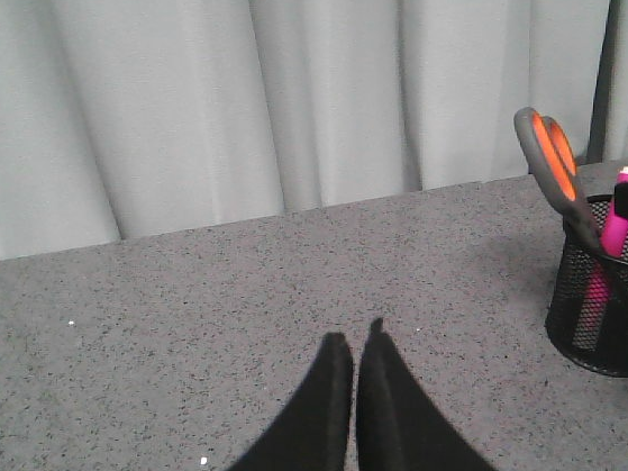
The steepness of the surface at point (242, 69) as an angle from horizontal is 89°.
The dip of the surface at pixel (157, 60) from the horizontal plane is 85°.
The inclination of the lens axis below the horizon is 34°.
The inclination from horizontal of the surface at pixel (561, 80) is 88°.
